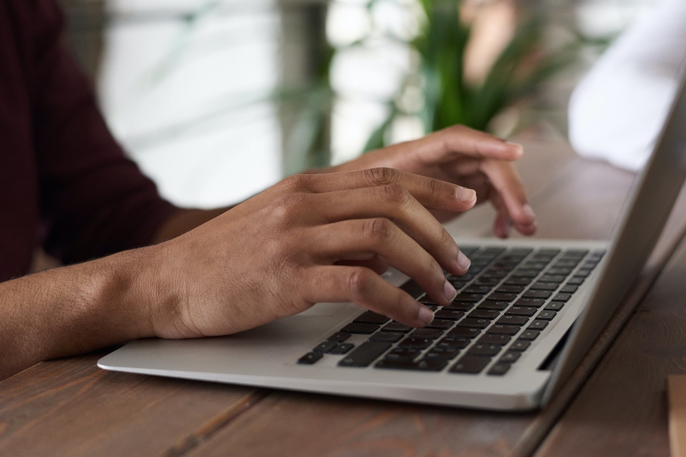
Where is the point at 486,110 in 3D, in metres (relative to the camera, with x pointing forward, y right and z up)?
(2.23, 0.48, 0.40)

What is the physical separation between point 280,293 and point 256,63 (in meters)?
2.52

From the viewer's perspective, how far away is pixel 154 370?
0.43 meters

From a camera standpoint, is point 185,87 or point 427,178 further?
point 185,87

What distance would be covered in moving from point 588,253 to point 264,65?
7.80 ft

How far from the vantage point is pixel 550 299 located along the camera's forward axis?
517mm

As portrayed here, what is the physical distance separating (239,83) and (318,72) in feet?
1.37

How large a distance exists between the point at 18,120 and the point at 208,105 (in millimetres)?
1616

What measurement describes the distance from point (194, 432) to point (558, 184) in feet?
2.74

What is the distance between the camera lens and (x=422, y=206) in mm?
476

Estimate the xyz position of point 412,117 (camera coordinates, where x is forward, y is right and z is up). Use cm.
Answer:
(233, 24, 39)

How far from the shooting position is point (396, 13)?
2.52 m

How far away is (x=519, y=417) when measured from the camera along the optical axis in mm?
350

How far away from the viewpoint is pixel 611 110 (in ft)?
3.72

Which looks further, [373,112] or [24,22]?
[373,112]

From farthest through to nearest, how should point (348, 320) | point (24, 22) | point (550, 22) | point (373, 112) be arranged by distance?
point (373, 112), point (550, 22), point (24, 22), point (348, 320)

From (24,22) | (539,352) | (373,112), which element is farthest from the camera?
(373,112)

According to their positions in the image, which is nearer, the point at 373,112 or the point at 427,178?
the point at 427,178

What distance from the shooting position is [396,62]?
2424 millimetres

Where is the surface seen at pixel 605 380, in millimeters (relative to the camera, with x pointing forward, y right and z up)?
(400, 158, -92)

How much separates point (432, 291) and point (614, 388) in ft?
0.45

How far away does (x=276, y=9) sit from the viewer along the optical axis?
9.17ft

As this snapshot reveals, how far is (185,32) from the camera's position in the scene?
2502 mm
